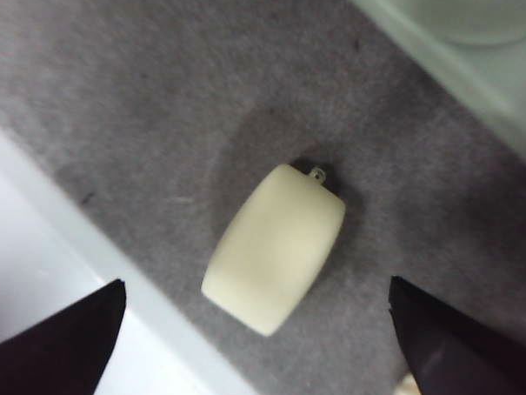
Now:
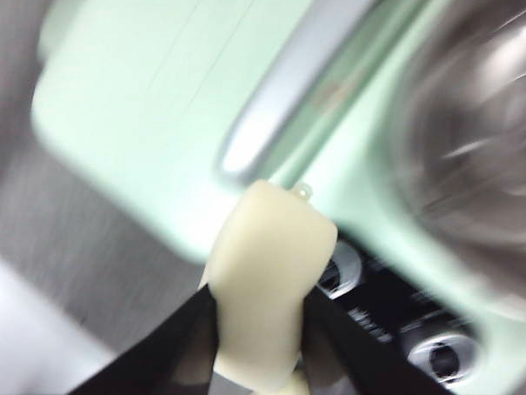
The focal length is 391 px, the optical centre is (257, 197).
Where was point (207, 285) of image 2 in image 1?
on the gripper
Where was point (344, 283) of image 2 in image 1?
out of view
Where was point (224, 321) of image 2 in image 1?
moved
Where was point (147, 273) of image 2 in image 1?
[220, 129]
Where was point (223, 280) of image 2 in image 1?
moved
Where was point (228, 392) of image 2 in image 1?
[336, 369]
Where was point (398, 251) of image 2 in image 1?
out of view
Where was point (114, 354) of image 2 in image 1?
[137, 269]
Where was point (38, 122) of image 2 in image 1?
out of view
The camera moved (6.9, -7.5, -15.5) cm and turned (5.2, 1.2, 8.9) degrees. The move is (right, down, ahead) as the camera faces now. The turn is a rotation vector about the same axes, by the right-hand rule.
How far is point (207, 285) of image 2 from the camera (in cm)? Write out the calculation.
In image 1: it moves with the camera, so can't triangulate
Estimated depth ≈ 11.5 cm
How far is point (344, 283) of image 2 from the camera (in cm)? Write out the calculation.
In image 1: out of view, so can't triangulate
Estimated depth ≈ 22.6 cm
